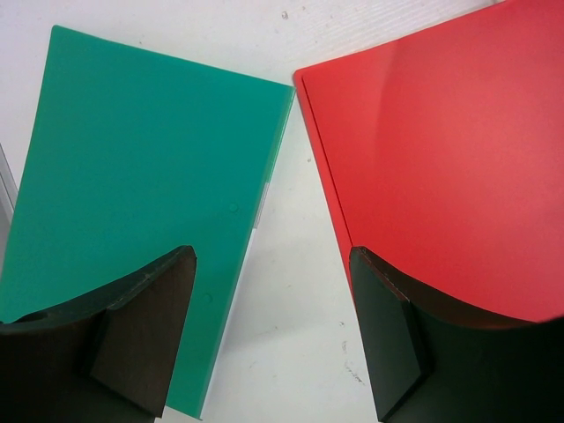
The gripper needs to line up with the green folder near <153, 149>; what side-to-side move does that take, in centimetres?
left 11.2
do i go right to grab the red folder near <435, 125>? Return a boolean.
true
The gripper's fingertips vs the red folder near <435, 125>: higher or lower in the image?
lower
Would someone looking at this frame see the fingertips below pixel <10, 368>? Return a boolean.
false
